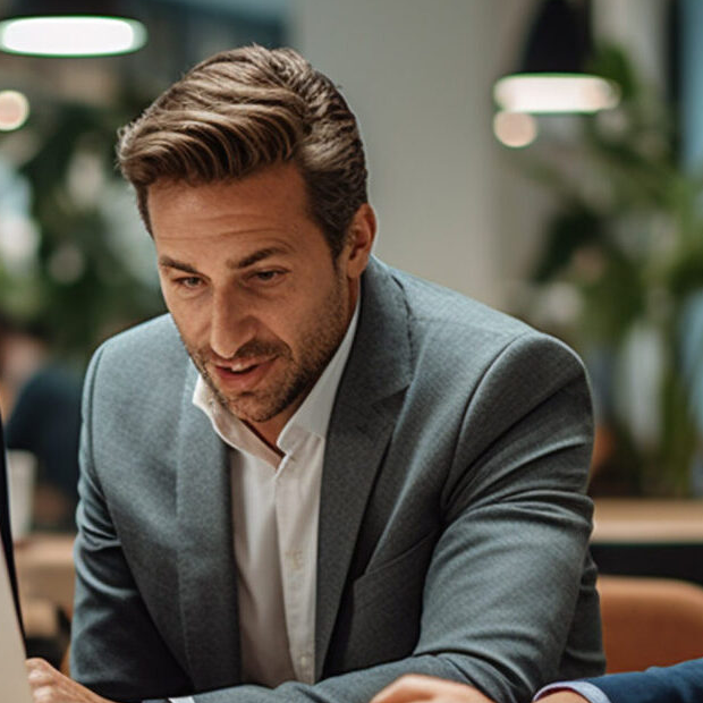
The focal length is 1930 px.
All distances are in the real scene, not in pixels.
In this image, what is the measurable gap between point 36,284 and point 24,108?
135cm

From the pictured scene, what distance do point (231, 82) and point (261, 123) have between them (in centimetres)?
9

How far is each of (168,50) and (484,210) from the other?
15.8 feet

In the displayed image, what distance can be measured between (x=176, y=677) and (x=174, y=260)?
0.49 meters

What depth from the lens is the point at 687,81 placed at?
451 inches

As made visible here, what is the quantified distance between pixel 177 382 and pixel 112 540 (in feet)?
0.65

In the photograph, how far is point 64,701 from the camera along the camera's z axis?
69.3 inches

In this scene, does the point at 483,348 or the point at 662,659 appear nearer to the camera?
the point at 483,348

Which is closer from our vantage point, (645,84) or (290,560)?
(290,560)

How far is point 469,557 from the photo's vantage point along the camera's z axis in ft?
6.37

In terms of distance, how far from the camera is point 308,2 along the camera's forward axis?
6881 millimetres

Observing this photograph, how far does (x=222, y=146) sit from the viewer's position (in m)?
2.03

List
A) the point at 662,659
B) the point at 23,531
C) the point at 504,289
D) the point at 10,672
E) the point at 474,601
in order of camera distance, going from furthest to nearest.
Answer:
the point at 504,289 > the point at 23,531 > the point at 662,659 > the point at 474,601 > the point at 10,672

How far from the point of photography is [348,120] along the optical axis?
85.0 inches

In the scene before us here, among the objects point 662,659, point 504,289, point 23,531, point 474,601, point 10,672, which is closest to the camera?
point 10,672

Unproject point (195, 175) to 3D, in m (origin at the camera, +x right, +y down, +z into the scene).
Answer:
(-0.16, -0.18, 2.02)

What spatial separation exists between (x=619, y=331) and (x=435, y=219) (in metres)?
1.93

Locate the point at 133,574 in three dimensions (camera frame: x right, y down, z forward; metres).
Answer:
(-0.25, 0.25, 2.18)

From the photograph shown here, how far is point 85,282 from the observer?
854cm

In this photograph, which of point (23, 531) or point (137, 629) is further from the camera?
point (23, 531)

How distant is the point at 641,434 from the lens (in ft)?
34.2

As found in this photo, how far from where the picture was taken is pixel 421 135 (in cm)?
675

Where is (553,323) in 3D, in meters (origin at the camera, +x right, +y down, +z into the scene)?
(0.90, -0.12, 8.70)
